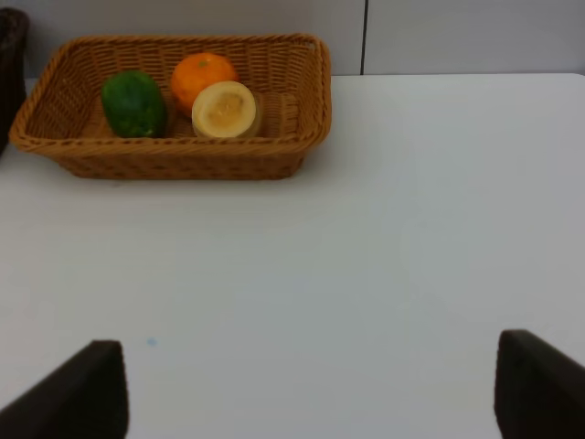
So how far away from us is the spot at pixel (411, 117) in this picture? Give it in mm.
593 millimetres
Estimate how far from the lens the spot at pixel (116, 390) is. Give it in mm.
119 millimetres
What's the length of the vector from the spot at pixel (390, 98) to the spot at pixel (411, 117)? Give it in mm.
41 millimetres
